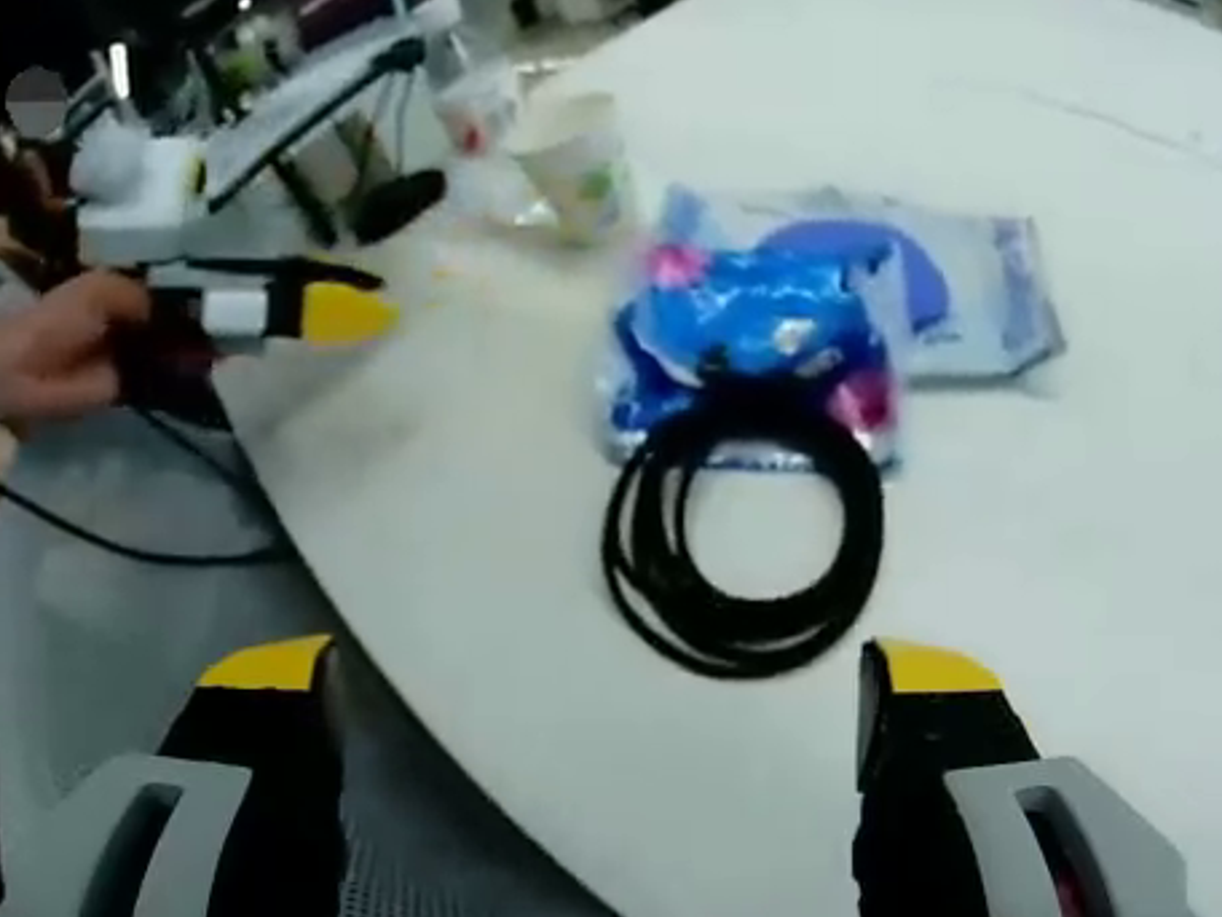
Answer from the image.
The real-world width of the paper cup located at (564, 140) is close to 5.4 centimeters.
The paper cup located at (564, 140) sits 28.7 centimeters from the camera.
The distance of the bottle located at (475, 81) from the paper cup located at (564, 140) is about 8.7 centimeters.
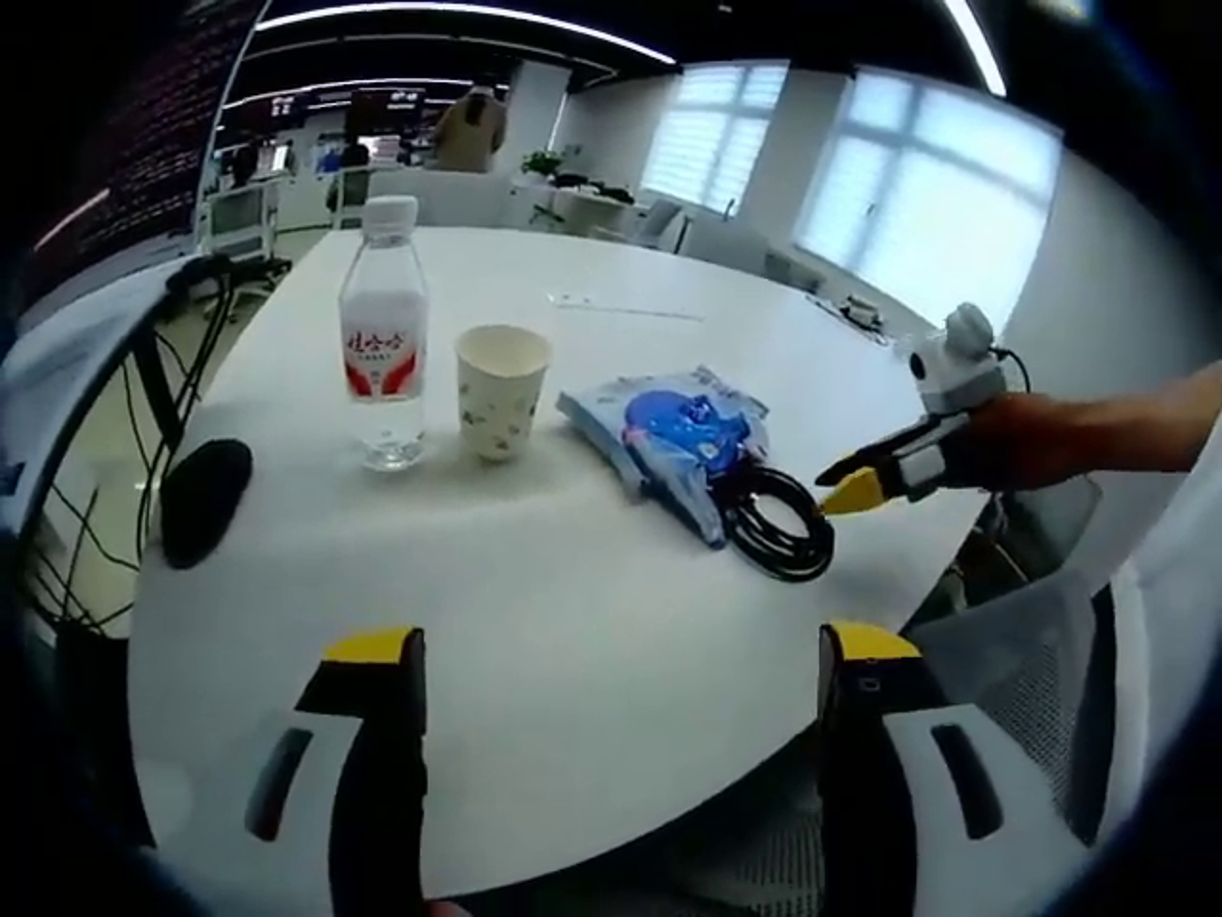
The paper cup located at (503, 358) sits 24.1 centimeters from the camera.
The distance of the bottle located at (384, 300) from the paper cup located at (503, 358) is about 8.7 centimeters.
